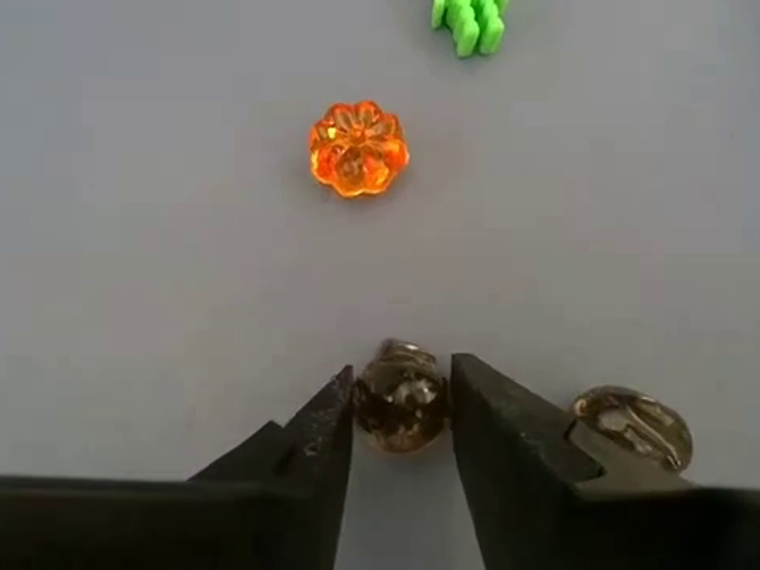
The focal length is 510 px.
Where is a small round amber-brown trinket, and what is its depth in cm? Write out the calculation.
Location: (401, 387)
Opposite edges: (367, 364), (438, 435)
Size in the image = √((438 - 367)² + (435 - 364)²) = 100 px
Actual size ≈ 1.9 cm
Depth = focal length × actual size / size in the image = 510 × 1.9 / 100 = 9.7 cm
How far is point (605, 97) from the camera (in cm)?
13.4
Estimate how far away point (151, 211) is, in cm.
12.3
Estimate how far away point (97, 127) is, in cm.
13.1
